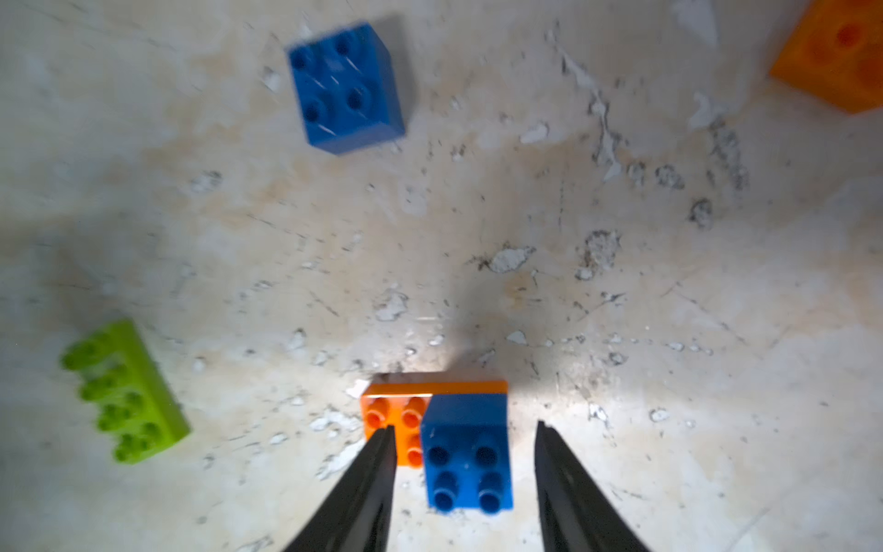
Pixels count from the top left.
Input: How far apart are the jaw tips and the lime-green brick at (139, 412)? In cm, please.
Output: 16.5
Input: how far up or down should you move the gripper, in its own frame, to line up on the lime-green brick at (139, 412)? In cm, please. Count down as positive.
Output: 3.8
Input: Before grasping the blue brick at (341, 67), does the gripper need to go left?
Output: Yep.
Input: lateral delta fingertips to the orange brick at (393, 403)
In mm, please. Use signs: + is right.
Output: -26
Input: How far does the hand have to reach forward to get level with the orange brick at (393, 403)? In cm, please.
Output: 2.9
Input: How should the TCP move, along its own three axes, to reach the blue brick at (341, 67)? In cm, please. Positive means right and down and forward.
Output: -3.9, -9.8, 5.8
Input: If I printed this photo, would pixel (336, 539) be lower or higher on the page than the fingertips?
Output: Lower.
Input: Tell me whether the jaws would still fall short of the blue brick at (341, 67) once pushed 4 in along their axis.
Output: Nope.
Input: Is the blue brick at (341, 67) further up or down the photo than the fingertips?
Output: Up.
